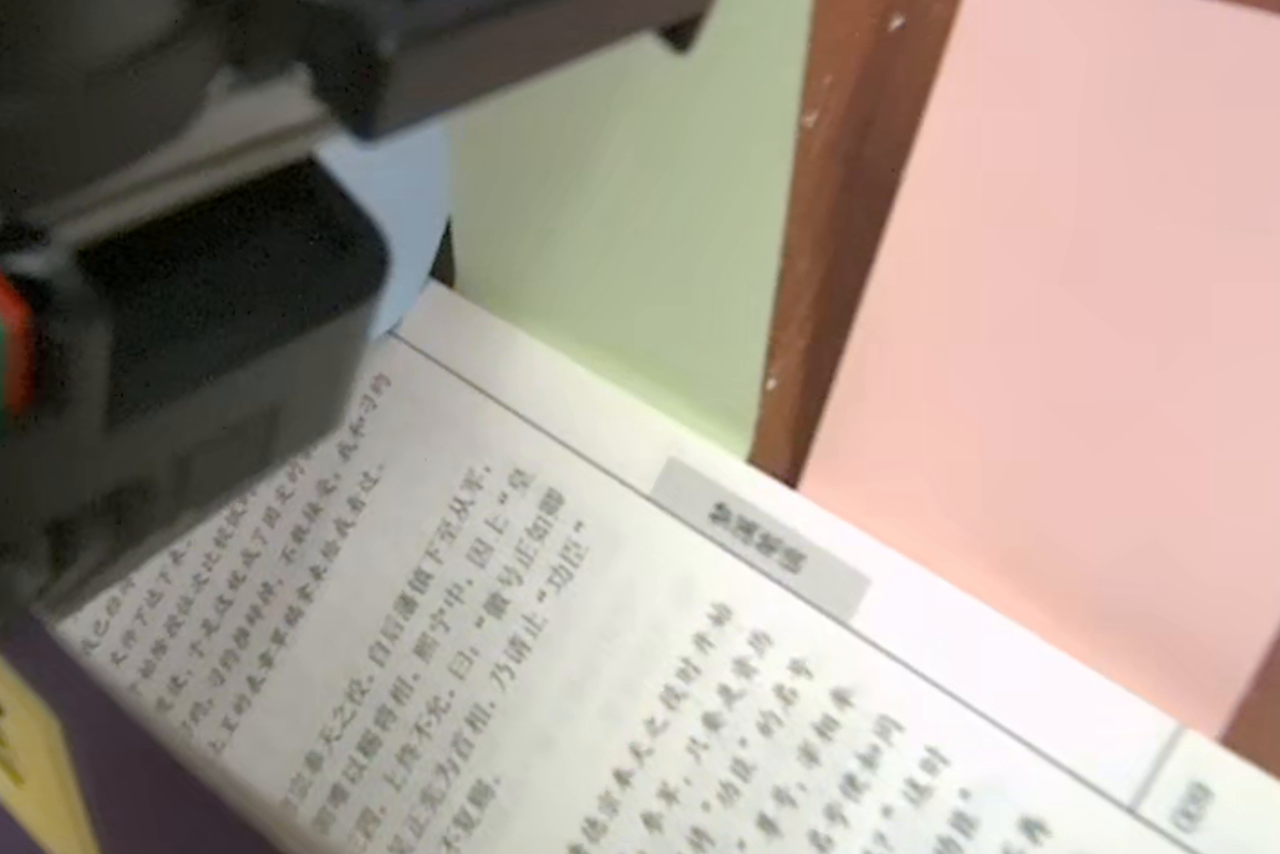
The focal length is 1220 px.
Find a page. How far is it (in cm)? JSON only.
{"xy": [648, 724], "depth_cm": 15.8}
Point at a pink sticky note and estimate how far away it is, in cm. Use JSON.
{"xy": [1203, 198], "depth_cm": 14.5}
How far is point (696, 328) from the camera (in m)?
0.168
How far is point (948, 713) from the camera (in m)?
0.144
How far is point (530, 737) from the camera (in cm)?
16.5
